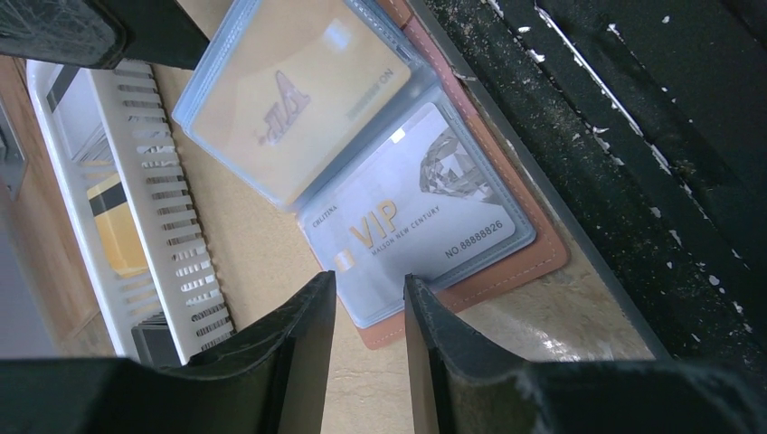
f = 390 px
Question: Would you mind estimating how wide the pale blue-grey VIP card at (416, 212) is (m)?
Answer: About 0.061 m across.

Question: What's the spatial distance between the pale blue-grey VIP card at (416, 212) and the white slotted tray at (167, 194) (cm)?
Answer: It's about 17.3 cm.

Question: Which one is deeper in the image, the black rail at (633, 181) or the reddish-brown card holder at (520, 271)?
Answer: That would be the reddish-brown card holder.

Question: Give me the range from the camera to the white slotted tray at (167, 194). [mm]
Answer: About 238 mm from the camera.

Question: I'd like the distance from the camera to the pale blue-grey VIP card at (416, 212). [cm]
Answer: It's 14.6 cm away.

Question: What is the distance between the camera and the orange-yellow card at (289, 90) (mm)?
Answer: About 148 mm from the camera.

